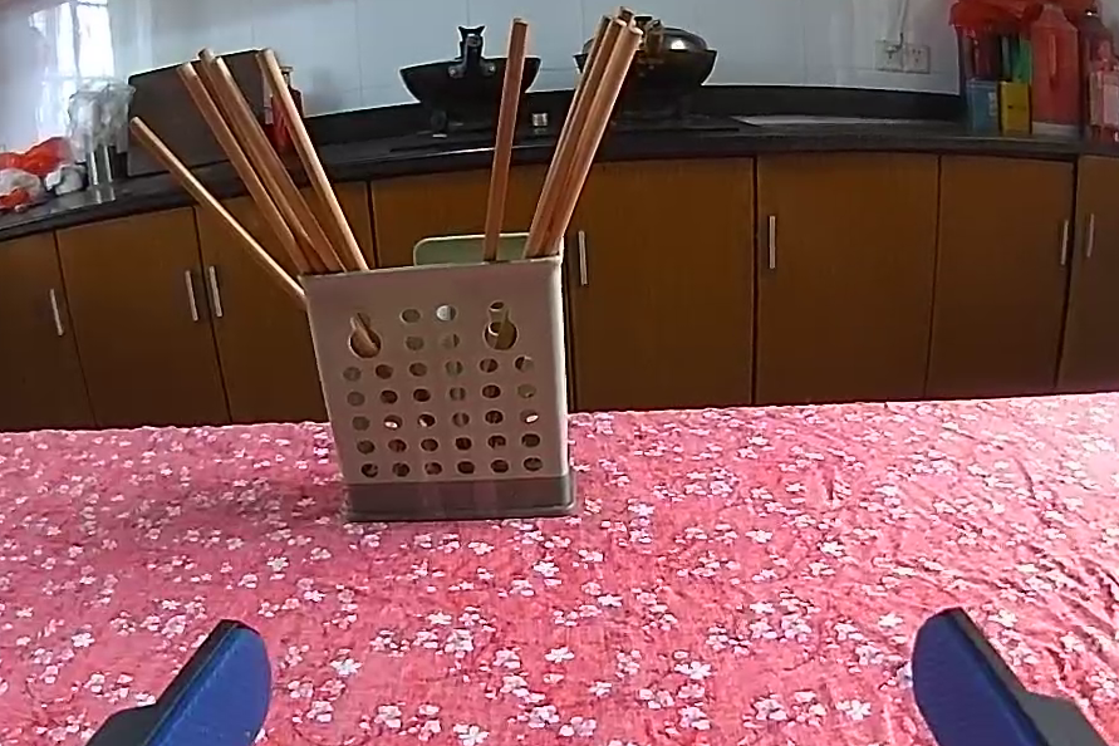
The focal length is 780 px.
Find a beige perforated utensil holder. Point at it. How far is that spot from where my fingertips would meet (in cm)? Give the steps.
Where the fingertips would meet: pixel (599, 614), depth ≈ 12.9 cm
Beige perforated utensil holder: pixel (443, 363), depth ≈ 38.2 cm
Forward = object depth − fingertip depth = 38.2 − 12.9 = 25.3 cm
Right of the fingertips ≈ -7.5 cm
Down from the fingertips ≈ -5.5 cm
Straight-line distance = √(forward² + right² + down²) = √(25.3² + (-7.5)² + (-5.5)²) = 27.0 cm
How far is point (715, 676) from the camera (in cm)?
29.4
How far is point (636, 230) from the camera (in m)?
1.475
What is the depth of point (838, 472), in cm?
45.0
